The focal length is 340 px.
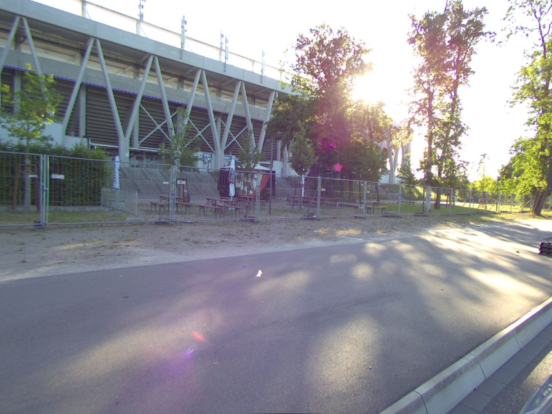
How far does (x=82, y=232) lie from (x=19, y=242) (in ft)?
5.90

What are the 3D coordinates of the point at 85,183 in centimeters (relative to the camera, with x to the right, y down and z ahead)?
(-834, -99, 1525)

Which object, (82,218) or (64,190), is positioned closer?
(82,218)

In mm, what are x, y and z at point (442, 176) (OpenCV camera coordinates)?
(17631, -3109, 35770)

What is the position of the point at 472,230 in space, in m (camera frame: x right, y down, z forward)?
(8.21, 0.97, 14.08)

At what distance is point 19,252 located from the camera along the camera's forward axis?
6.44 m

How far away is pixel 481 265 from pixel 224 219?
936 cm

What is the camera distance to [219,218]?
47.9 ft

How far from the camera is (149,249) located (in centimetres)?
728

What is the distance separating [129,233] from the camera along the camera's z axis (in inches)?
370

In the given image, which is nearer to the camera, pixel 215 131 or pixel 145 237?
pixel 145 237

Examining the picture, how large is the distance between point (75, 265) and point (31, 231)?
446 cm

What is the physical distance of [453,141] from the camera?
33538 mm

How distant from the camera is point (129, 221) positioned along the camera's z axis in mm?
11988

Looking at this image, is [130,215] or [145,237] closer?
[145,237]

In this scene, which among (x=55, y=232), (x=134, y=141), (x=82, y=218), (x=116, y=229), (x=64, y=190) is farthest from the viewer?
(x=134, y=141)

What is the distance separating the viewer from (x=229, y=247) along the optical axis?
7993 millimetres

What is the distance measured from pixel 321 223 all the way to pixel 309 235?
12.7 feet

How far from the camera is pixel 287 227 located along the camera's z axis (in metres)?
12.2

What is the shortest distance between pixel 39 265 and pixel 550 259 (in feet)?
35.0

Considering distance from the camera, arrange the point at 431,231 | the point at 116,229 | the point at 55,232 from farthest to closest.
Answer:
the point at 431,231
the point at 116,229
the point at 55,232

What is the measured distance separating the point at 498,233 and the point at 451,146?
63.9 ft

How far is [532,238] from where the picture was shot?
12572mm
